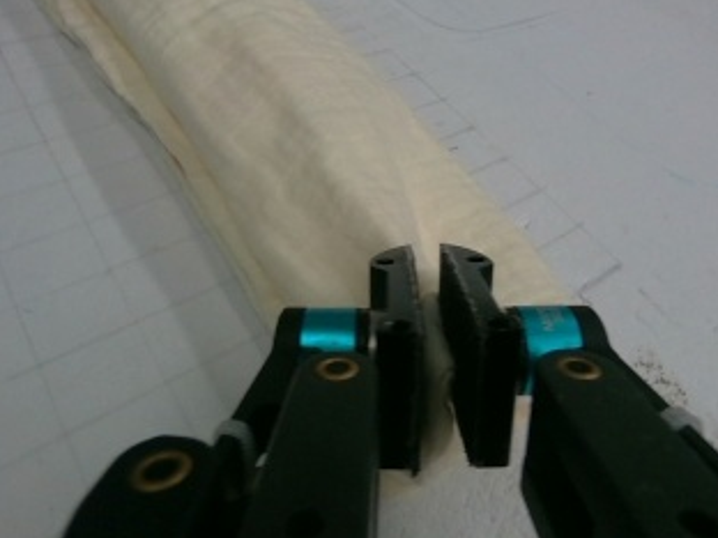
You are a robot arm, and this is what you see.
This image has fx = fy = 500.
Depth estimate for pixel (592, 366), please. -> Roughly 6.7 centimetres.
Could you work out the distance between pixel (592, 366) and pixel (599, 77)? -> Roughly 22.2 centimetres.
Depth reading at pixel (599, 77)? -> Roughly 24.1 centimetres.
Need depth of pixel (459, 313) from the camera. -> Roughly 8.6 centimetres.
Could you estimate how far pixel (654, 175) is from the camera? -> Roughly 20.2 centimetres.
Find the real distance, not the image one, between pixel (65, 256) and pixel (459, 313). -> Roughly 11.5 centimetres.
